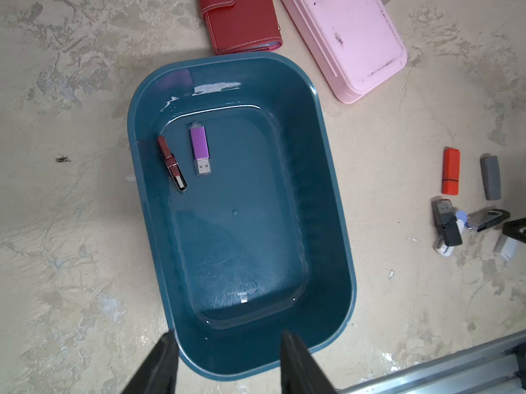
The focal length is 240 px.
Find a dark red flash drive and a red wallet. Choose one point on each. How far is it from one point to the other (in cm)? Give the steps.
Dark red flash drive: at (174, 171), depth ~ 23.5 cm
Red wallet: at (243, 27), depth ~ 25.1 cm
Difference across the image ~ 15.8 cm
Depth difference = 25.1 - 23.5 = 1.6 cm
Distance = sqrt(difference across the image**2 + depth difference**2) = sqrt(15.8**2 + 1.6**2) = 15.9 cm
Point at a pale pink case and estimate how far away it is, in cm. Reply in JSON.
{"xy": [353, 41], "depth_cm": 25.8}
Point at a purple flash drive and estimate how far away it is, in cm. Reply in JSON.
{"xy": [200, 148], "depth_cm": 24.9}
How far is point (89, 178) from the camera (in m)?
0.24
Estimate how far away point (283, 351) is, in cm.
9.3
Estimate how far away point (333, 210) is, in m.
0.22
